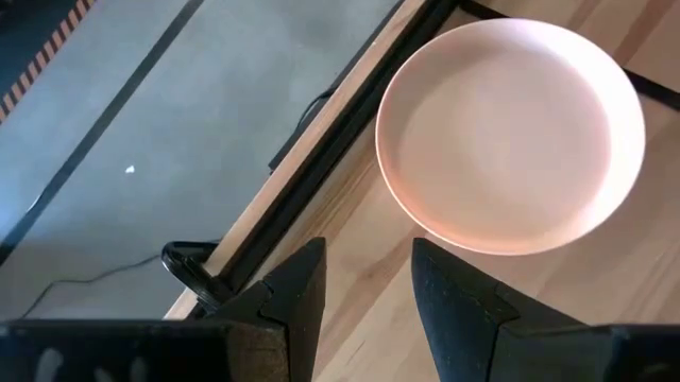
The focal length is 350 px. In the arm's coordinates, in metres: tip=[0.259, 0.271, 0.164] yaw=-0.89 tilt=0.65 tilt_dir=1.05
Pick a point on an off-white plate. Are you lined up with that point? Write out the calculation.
Off-white plate: pixel (511, 132)
Going straight down, the gripper lands at: (414, 270)
Error right in the image ≈ 0.083 m
Error up in the image ≈ 0.108 m
Image right, in the arm's axes = (cos(yaw), sin(yaw)) = (cos(-0.89), sin(-0.89)) = (0.629, -0.777)
Image up, in the arm's axes = (-sin(yaw), cos(yaw)) = (0.777, 0.629)
Move = error right * image right + error up * image up = 0.083 * (0.629, -0.777) + 0.108 * (0.777, 0.629) = (0.136, 0.003) m
Target = tip + move = (0.259, 0.271) + (0.136, 0.003) = (0.395, 0.274) m
Distance to move = sqrt(0.136^2 + 0.003^2) = 0.136 m
Lined up (within 0.02 m)? 0.136 >= 0.02, so no
